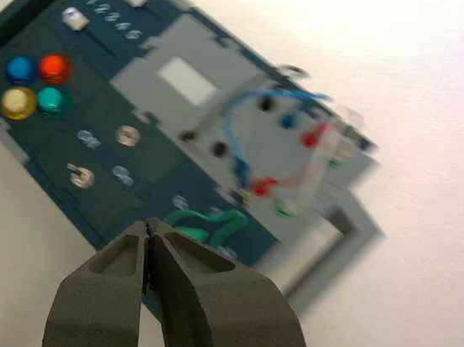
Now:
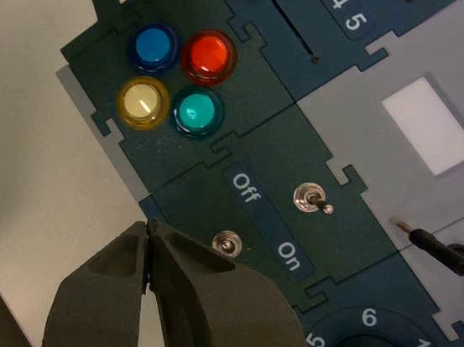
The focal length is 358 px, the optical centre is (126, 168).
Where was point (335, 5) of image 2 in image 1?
[120, 28]
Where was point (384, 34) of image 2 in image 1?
[148, 38]
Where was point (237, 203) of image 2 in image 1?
[83, 149]
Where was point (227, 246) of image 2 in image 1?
[83, 177]
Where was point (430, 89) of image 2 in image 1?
[182, 61]
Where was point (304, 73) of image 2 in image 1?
[110, 66]
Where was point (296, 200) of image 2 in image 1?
[119, 139]
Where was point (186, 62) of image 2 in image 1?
[40, 72]
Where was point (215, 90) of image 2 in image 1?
[60, 85]
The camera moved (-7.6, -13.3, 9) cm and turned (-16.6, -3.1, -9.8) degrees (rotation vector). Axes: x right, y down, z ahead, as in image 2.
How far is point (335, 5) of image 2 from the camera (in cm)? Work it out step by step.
Match in image 1: (120, 28)
Lens distortion: small
With the camera's turn undone = (120, 28) rotated by (16.6, 3.1, 9.8) degrees = (178, -108)
Parallax in x = 178 − 335 = -157 px
Pixels from centre = 178 − 126 = 52 px
Depth = (focal length × move right − pixels from centre × move ahead) ÷ parallax = (358 × (-7.6) − 52 × 9) ÷ (-157) = (-2720.8 − 468) ÷ (-157) = -3188.8 ÷ (-157) = 20.3 cm
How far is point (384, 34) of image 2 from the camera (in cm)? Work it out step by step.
Match in image 1: (148, 38)
Lens distortion: small
With the camera's turn undone = (148, 38) rotated by (16.6, 3.1, 9.8) degrees = (209, -89)
Parallax in x = 209 − 384 = -175 px
Pixels from centre = 209 − 126 = 83 px
Depth = (focal length × move right − pixels from centre × move ahead) ÷ parallax = (358 × (-7.6) − 83 × 9) ÷ (-175) = (-2720.8 − 747) ÷ (-175) = -3467.8 ÷ (-175) = 19.8 cm
